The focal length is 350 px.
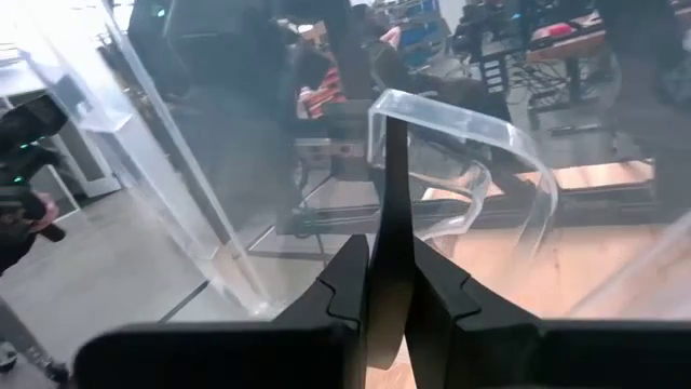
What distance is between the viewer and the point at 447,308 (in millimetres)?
63

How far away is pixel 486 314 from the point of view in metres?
0.060

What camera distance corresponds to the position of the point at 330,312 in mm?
61

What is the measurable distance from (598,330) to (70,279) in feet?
12.419

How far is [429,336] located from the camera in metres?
0.073

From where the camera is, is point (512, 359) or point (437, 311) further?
point (437, 311)

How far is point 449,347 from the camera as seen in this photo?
0.063 m

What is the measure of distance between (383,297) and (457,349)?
0.026 m

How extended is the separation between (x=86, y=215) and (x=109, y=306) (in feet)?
9.264

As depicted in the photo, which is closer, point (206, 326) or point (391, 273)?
point (206, 326)

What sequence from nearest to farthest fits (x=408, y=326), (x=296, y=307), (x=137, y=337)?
1. (x=137, y=337)
2. (x=296, y=307)
3. (x=408, y=326)

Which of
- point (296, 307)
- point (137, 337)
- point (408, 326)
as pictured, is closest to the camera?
point (137, 337)

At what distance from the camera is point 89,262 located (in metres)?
3.176

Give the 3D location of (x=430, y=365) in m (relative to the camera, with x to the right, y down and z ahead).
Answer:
(0.018, 0.036, 0.073)

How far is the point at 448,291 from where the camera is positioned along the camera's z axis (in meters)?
0.069

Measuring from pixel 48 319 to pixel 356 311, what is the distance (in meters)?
3.234

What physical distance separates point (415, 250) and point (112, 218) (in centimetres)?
488.9

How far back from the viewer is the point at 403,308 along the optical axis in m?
0.085

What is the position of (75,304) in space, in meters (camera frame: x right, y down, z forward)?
(-1.948, 0.799, 2.526)

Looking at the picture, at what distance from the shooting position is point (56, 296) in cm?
270.7

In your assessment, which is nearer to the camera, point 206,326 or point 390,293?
point 206,326

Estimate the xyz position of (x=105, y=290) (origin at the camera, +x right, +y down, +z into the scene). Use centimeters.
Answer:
(-177.7, 71.7, 259.8)

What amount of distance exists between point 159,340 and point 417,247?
67mm
